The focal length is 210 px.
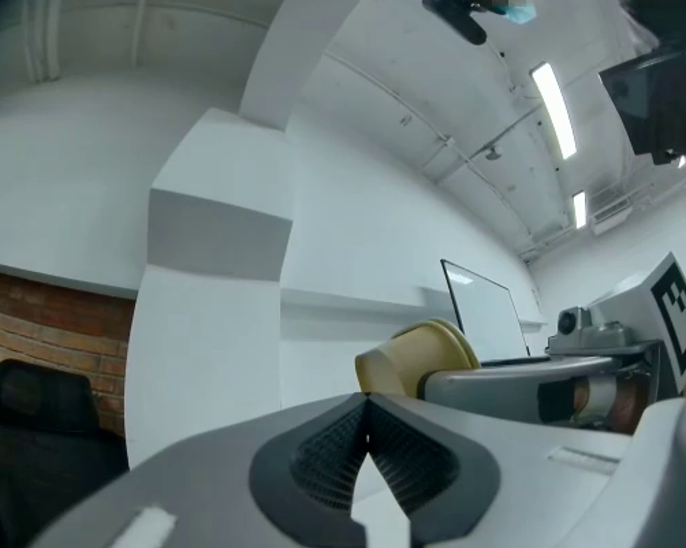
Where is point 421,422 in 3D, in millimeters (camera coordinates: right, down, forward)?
(31, 61, 68)

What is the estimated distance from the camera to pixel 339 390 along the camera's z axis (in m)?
0.749

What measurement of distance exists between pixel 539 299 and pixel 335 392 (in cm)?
493.8

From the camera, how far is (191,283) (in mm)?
521

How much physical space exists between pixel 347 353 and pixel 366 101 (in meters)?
1.995

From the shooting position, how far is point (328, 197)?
1057mm

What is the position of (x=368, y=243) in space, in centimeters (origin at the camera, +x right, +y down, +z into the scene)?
(12.6, -15.4, 103.7)

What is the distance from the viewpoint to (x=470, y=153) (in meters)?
1.874

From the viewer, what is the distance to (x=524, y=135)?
1626 millimetres

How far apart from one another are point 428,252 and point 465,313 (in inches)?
20.91

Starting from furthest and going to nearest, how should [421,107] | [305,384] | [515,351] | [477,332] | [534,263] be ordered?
[534,263] → [421,107] → [515,351] → [477,332] → [305,384]

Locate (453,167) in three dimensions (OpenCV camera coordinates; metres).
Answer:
(1.206, -1.229, 2.015)

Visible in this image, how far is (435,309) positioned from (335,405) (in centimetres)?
113.6

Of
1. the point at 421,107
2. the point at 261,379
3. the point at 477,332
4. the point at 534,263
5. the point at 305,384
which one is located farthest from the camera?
the point at 534,263

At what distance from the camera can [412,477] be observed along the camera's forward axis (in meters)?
0.062

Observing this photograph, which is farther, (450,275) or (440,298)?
(440,298)

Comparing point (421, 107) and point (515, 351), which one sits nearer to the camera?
point (515, 351)

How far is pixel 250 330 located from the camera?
1.811ft

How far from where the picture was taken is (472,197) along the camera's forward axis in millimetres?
2400

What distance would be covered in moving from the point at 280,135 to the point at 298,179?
0.246 metres

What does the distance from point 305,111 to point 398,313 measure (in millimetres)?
1679

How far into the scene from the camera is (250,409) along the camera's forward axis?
1.486 feet

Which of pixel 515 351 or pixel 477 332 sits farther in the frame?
pixel 515 351
